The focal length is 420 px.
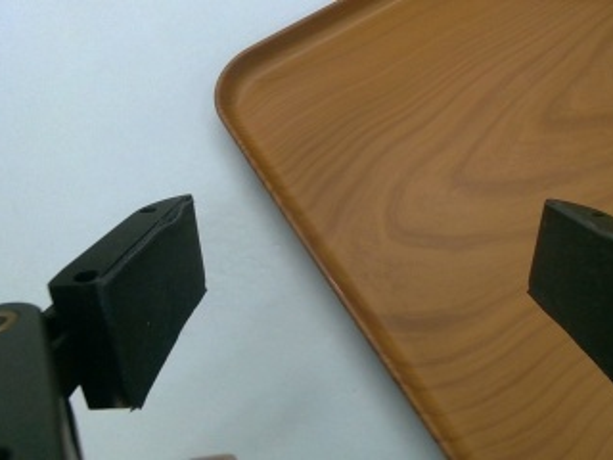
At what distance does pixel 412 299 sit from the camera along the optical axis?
0.168 m

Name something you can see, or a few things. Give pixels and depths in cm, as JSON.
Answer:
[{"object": "tray", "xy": [508, 144], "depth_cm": 18.8}]

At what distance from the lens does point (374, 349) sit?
15.3cm

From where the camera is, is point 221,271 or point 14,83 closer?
point 221,271

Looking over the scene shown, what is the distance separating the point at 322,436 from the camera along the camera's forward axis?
0.156 m

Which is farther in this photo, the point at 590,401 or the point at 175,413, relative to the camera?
the point at 175,413

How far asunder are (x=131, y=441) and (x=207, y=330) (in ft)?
0.164

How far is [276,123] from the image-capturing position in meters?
0.215

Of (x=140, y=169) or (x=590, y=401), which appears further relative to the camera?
(x=140, y=169)

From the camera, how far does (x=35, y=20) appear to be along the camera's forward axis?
11.12 inches

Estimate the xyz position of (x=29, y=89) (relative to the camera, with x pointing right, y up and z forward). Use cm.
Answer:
(-16.2, 8.3, 25.7)

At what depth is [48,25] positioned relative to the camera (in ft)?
0.912

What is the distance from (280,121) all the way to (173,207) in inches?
5.13

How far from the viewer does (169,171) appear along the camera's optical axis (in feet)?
0.708

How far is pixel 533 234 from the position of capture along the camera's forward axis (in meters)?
0.170

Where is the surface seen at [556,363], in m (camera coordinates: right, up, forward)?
(0.095, -0.051, 0.150)

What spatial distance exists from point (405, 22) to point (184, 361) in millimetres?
209
